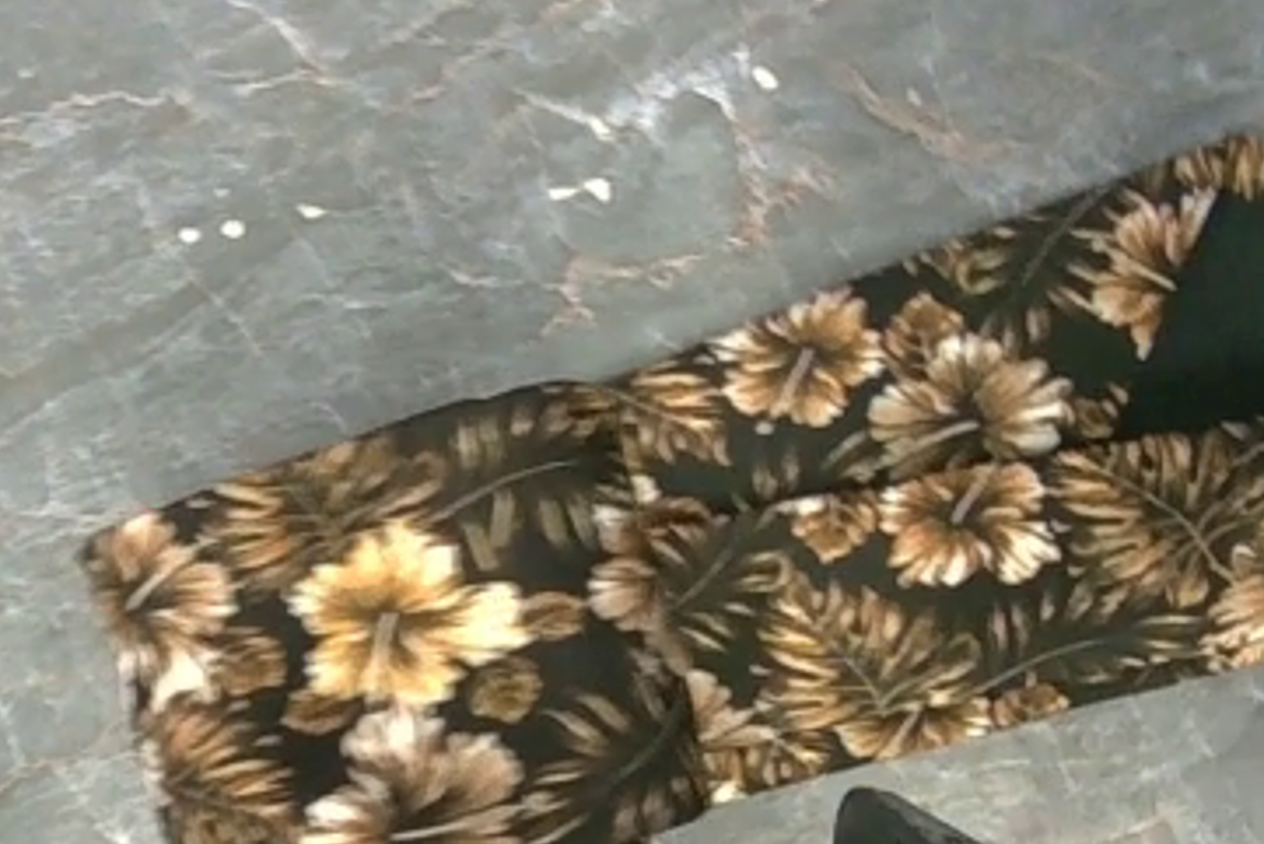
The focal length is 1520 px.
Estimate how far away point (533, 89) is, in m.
0.246
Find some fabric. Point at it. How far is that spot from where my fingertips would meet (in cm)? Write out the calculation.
Where the fingertips would meet: at (389, 835), depth ~ 14.9 cm
Fabric: at (1059, 474), depth ~ 22.7 cm
Forward = object depth - fingertip depth = 22.7 - 14.9 = 7.8 cm
Right of the fingertips ~ 10.0 cm
Down from the fingertips ~ -4.4 cm
Distance = sqrt(forward**2 + right**2 + down**2) = sqrt(7.8**2 + 10.0**2 + (-4.4)**2) = 13.4 cm
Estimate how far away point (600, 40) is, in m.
0.245
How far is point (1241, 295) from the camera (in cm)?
22.7
